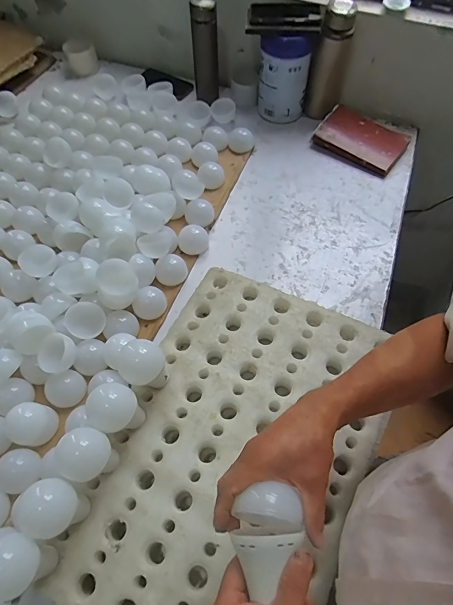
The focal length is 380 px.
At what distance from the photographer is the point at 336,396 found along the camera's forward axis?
35.9 cm

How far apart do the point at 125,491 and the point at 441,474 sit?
40.0 cm

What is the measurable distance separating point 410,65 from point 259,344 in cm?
83.0

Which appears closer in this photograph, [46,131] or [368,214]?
[368,214]

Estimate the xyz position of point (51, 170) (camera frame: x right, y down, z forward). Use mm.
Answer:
(-405, -298, 918)

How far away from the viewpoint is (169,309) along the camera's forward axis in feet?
2.425

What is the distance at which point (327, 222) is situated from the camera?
0.866m

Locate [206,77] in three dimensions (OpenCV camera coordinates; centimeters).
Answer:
(-4.8, -57.7, 104.4)

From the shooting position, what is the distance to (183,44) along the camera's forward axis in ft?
3.692

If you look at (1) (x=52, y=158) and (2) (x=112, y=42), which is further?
(2) (x=112, y=42)

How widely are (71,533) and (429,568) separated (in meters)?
0.435

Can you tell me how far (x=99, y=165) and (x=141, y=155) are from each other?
11.4 cm

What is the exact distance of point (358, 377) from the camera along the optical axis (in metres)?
0.379

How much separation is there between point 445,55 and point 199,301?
84.5cm

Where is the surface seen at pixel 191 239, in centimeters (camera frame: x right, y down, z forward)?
(-7.3, -12.7, 81.5)

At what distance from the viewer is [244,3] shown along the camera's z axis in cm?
98.0

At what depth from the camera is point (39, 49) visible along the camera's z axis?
1176 mm

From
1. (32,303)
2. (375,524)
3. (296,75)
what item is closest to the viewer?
(375,524)

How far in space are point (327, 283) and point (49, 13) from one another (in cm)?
117.9

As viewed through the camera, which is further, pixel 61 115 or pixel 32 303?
pixel 61 115

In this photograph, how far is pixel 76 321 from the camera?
668 mm

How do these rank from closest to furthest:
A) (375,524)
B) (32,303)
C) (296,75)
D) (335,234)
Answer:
(375,524)
(32,303)
(335,234)
(296,75)

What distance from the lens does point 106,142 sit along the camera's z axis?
97.1 cm
